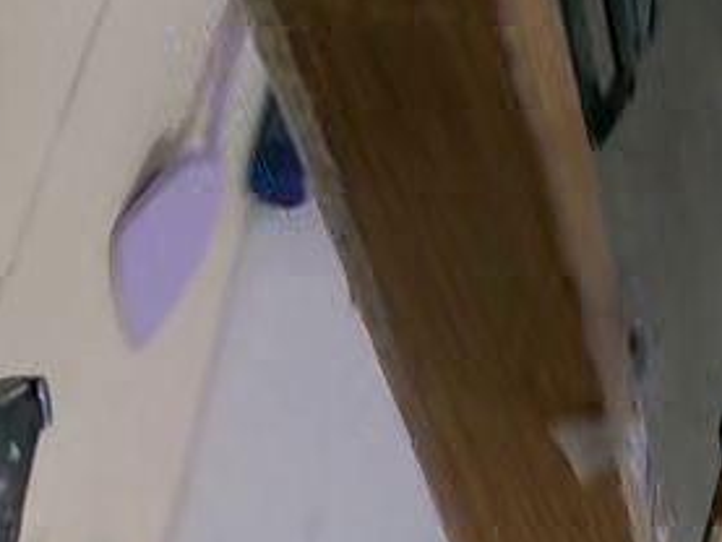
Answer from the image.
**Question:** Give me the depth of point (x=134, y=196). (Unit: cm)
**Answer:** It's about 44.4 cm away.

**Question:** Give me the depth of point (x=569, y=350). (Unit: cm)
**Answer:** It's about 9.9 cm away.

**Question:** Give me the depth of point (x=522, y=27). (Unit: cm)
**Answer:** It's about 8.1 cm away.

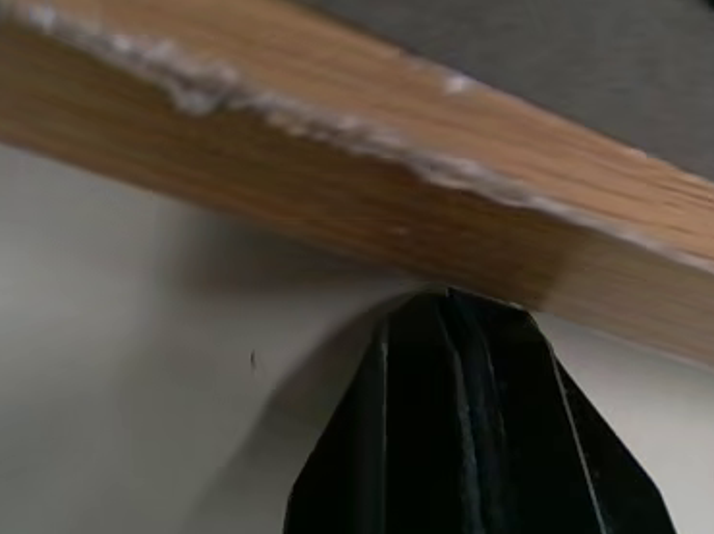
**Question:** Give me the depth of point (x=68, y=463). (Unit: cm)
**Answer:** It's about 8.6 cm away.

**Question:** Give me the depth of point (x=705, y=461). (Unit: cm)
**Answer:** It's about 10.5 cm away.

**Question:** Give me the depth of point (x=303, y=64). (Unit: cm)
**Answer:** It's about 6.2 cm away.

